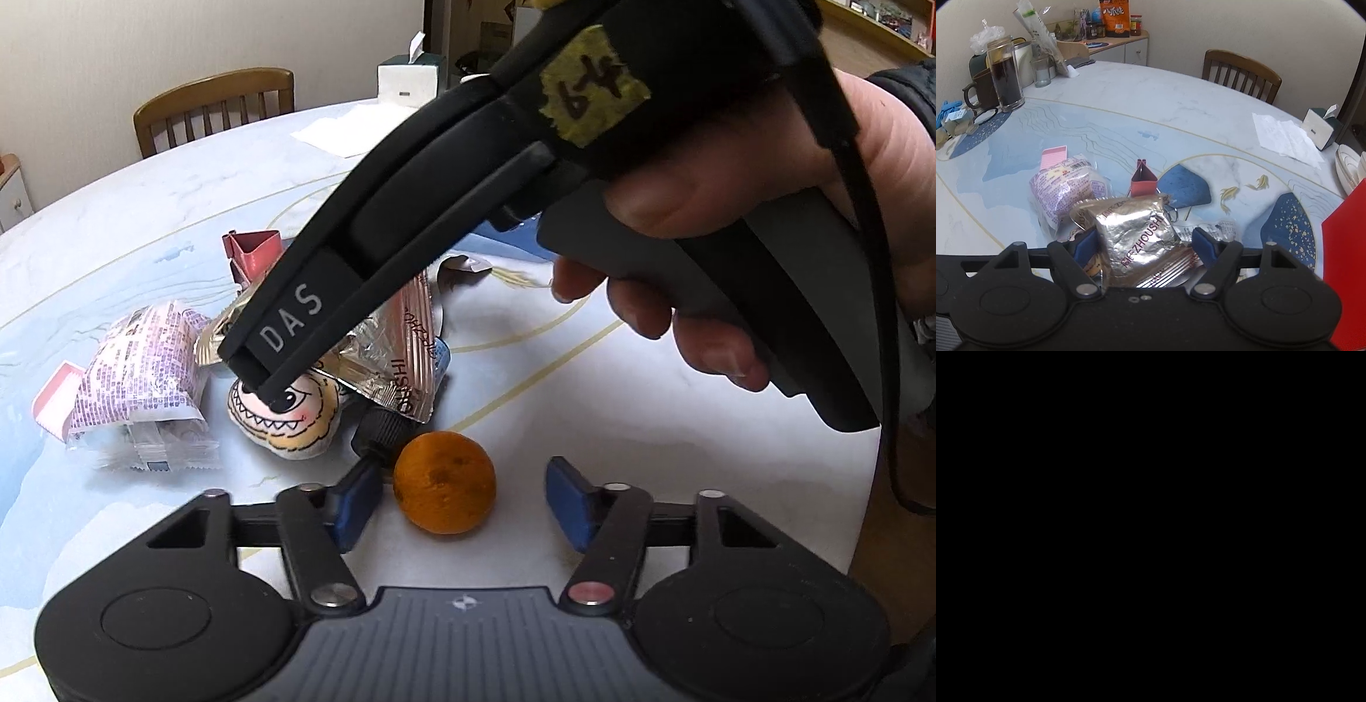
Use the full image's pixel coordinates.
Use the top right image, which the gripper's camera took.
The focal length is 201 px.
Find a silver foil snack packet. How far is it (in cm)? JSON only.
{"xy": [1140, 238], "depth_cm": 13.5}
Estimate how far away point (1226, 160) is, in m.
0.290
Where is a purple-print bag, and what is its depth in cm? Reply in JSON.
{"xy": [1062, 186], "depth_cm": 17.8}
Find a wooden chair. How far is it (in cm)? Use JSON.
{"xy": [1239, 72], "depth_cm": 92.6}
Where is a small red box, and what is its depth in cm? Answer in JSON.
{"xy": [1143, 181], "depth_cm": 18.6}
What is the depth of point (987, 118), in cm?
34.7
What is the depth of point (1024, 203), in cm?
21.4
